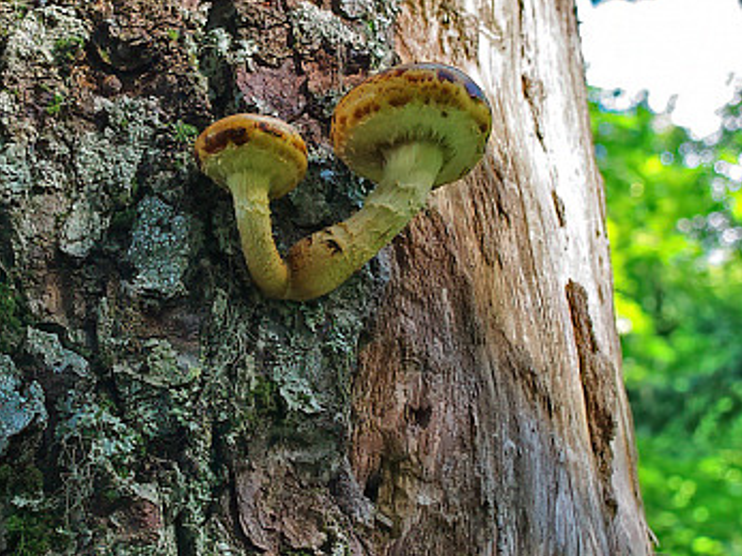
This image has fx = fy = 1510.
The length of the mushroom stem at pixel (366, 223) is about 85 mm.
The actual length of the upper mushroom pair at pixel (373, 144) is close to 111 mm.
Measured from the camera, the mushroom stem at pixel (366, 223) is 601 mm away.
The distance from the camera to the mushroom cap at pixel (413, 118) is 594 mm.
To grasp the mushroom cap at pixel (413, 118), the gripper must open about 64 mm.
